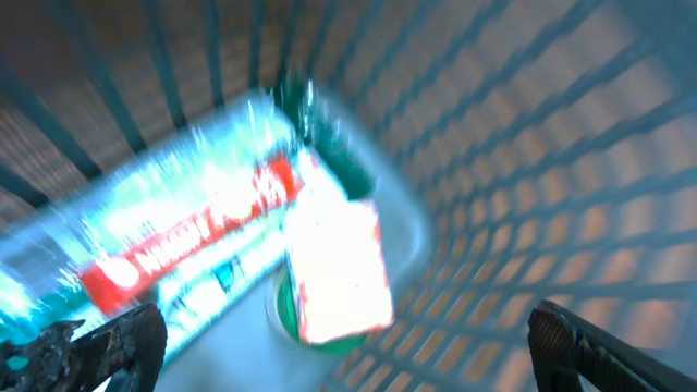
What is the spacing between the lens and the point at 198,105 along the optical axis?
0.270 metres

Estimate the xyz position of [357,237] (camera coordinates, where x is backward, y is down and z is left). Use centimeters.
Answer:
(-21.1, 2.5, -0.5)

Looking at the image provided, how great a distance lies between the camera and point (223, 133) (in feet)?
0.970

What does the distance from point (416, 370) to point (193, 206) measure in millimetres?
183

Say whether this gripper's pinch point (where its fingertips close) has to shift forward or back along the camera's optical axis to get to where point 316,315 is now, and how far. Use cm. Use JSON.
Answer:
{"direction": "forward", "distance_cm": 9.6}

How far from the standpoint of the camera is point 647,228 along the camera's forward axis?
0.183 m

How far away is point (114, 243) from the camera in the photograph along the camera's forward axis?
230mm

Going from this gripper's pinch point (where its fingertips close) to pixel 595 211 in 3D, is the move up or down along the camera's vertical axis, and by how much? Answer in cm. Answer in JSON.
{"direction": "up", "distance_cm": 2.4}

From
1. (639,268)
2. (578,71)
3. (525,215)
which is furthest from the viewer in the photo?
(525,215)

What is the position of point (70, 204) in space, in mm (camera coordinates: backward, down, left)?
(-245, 5, 196)

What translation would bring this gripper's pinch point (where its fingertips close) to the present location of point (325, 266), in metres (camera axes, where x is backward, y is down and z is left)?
(-0.105, 0.006, 0.013)

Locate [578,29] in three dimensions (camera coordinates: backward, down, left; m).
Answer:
(-0.187, -0.089, -0.123)

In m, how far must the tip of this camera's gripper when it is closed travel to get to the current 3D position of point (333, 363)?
0.214

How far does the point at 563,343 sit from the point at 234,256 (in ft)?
0.762

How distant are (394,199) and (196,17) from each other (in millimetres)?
225

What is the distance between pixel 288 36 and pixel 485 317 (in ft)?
0.808

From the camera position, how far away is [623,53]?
179 millimetres

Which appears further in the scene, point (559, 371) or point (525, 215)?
point (525, 215)

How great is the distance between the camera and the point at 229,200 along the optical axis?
0.834ft

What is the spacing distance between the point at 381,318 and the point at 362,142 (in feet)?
0.629

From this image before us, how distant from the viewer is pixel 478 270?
0.867 feet

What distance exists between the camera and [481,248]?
0.282 meters

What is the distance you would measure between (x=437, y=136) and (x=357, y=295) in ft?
0.519

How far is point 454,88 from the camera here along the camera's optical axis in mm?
260

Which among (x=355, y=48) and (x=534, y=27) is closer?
(x=534, y=27)

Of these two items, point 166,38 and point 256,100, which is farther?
point 256,100

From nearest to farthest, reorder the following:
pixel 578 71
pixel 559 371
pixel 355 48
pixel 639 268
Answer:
pixel 559 371, pixel 639 268, pixel 578 71, pixel 355 48
